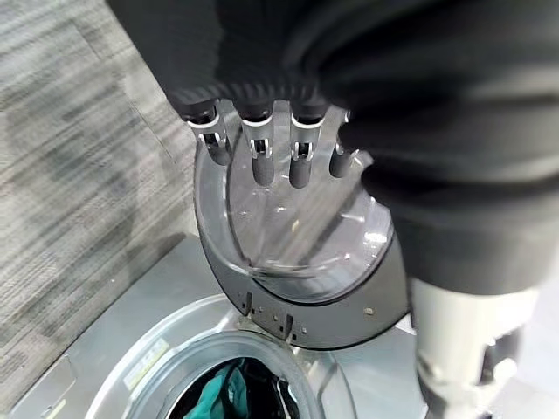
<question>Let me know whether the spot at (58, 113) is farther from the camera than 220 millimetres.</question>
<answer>Yes.</answer>
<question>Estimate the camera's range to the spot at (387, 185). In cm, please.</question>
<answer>6.5 centimetres, roughly.</answer>
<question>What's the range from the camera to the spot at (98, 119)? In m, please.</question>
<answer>0.515 metres, roughly.</answer>
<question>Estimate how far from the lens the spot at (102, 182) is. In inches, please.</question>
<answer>I'd say 21.5 inches.</answer>
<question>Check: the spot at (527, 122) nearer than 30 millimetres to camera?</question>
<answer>No.</answer>
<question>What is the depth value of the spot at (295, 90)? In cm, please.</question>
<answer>The spot at (295, 90) sits about 7.7 centimetres away.</answer>
